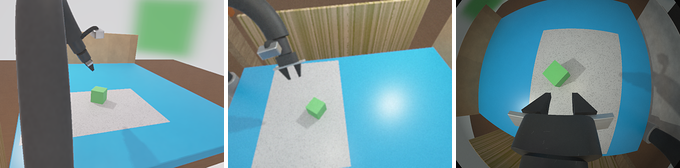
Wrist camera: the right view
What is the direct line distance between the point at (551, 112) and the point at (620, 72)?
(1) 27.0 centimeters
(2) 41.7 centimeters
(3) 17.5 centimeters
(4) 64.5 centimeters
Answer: 1
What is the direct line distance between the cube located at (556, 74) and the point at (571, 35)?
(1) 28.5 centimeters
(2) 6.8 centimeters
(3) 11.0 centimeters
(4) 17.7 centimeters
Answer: 4
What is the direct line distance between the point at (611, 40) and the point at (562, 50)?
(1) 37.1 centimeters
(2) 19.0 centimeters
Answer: 2
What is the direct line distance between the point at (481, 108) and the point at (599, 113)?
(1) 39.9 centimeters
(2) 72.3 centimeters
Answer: 2
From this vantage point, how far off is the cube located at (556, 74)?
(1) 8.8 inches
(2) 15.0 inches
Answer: 1
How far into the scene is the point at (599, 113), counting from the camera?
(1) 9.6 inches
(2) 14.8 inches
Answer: 1
